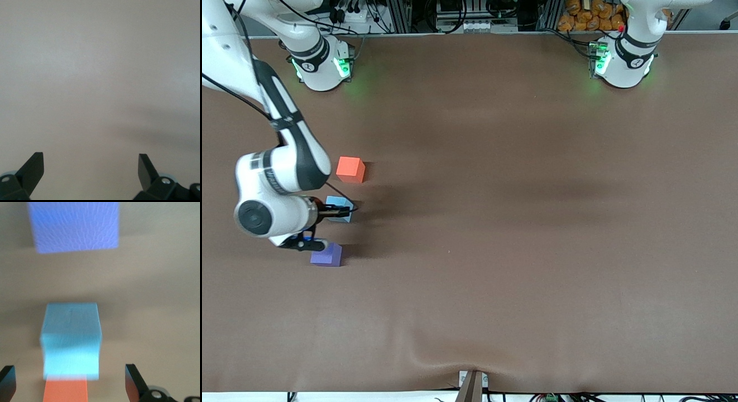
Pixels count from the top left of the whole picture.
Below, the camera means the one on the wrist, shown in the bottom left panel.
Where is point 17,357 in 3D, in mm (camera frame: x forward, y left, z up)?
(265, 121, -82)

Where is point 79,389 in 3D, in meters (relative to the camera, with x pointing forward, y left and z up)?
(0.275, 0.031, -0.130)

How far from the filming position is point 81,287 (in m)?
0.220

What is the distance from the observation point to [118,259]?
0.208m

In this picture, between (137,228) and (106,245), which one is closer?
(106,245)

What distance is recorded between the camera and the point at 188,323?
10.40 inches

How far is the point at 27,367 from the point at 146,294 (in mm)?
204

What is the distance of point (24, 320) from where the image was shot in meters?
0.234

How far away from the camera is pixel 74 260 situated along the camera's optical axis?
20.2cm

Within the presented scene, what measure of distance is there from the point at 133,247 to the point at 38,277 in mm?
110

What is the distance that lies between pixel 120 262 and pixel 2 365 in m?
0.228

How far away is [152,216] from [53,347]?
16.2 centimetres

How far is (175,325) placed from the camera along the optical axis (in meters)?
0.263

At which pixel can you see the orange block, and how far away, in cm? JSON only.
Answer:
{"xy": [66, 397], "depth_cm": 26.2}

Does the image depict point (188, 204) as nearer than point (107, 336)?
Yes

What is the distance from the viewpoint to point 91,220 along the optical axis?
12.6 cm

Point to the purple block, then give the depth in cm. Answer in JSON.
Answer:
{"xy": [72, 217], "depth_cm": 12.4}

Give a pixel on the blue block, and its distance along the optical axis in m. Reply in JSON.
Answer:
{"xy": [71, 343], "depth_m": 0.178}

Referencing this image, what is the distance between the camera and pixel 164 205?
0.608 ft

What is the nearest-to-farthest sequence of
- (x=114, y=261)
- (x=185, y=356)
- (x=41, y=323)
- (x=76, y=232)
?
(x=76, y=232) < (x=114, y=261) < (x=41, y=323) < (x=185, y=356)
